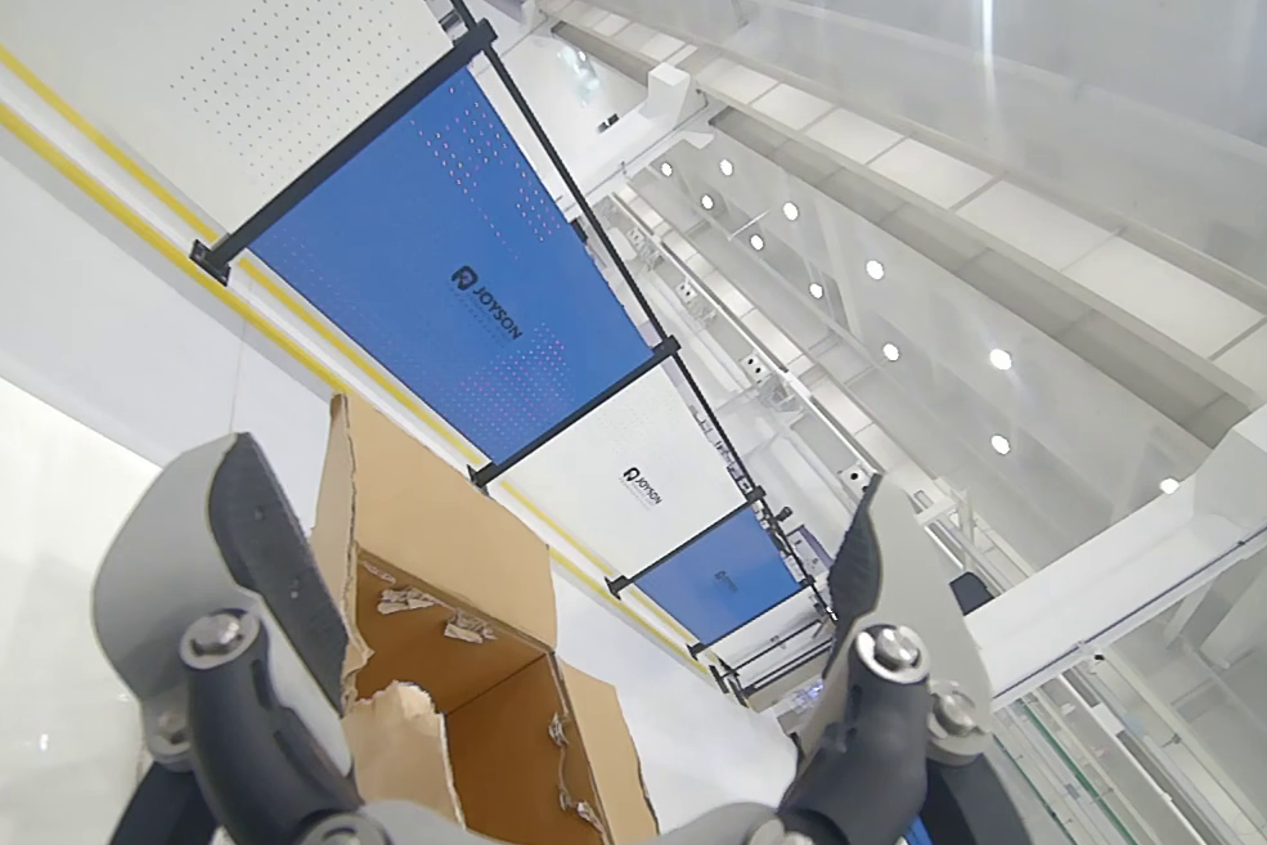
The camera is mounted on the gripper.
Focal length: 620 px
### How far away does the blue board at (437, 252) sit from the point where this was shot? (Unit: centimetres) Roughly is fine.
Somewhere near 223 centimetres.

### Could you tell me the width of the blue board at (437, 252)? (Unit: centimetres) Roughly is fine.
I'd say 91 centimetres.

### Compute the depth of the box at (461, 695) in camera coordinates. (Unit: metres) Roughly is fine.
0.62 metres from the camera.

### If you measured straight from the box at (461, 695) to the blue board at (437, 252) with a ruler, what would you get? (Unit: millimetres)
About 1918 millimetres, straight-line.

